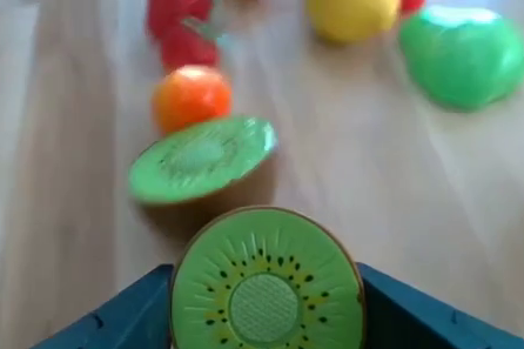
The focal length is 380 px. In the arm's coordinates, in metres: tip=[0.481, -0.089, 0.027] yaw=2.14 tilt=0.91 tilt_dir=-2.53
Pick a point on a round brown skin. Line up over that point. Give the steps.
Round brown skin: at (179, 219)
Going straight down, the gripper lands at: (266, 276)
Error right in the image ≈ -0.025 m
Error up in the image ≈ 0.016 m
Image right, in the arm's axes = (cos(yaw), sin(yaw)) = (cos(2.14), sin(2.14)) = (-0.539, 0.842)
Image up, in the arm's axes = (-sin(yaw), cos(yaw)) = (-0.842, -0.539)
Move = error right * image right + error up * image up = -0.025 * (-0.539, 0.842) + 0.016 * (-0.842, -0.539) = (0.000, -0.030) m
Target = tip + move = (0.481, -0.089) + (0.000, -0.030) = (0.481, -0.119) m
Length of the move = sqrt(0.000^2 + (-0.030)^2) = 0.030 m
Lined up already (within 0.02 m)? 0.030 >= 0.02, so no
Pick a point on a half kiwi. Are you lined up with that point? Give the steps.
Half kiwi: at (267, 316)
Going straight down, the gripper lands at: (266, 276)
Error right in the image ≈ -0.001 m
Error up in the image ≈ -0.016 m
Image right, in the arm's axes = (cos(yaw), sin(yaw)) = (cos(2.14), sin(2.14)) = (-0.539, 0.842)
Image up, in the arm's axes = (-sin(yaw), cos(yaw)) = (-0.842, -0.539)
Move = error right * image right + error up * image up = -0.001 * (-0.539, 0.842) + (-0.016) * (-0.842, -0.539) = (0.014, 0.008) m
Target = tip + move = (0.481, -0.089) + (0.014, 0.008) = (0.495, -0.081) m
Length of the move = sqrt(0.014^2 + 0.008^2) = 0.016 m
Lined up (within 0.02 m)? 0.016 < 0.02, so yes
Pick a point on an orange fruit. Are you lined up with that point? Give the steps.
Orange fruit: at (192, 100)
Going straight down, the gripper lands at: (266, 276)
Error right in the image ≈ -0.025 m
Error up in the image ≈ 0.068 m
Image right, in the arm's axes = (cos(yaw), sin(yaw)) = (cos(2.14), sin(2.14)) = (-0.539, 0.842)
Image up, in the arm's axes = (-sin(yaw), cos(yaw)) = (-0.842, -0.539)
Move = error right * image right + error up * image up = -0.025 * (-0.539, 0.842) + 0.068 * (-0.842, -0.539) = (-0.044, -0.058) m
Target = tip + move = (0.481, -0.089) + (-0.044, -0.058) = (0.437, -0.147) m
Length of the move = sqrt((-0.044)^2 + (-0.058)^2) = 0.073 m
Lined up (within 0.02 m)? 0.073 >= 0.02, so no
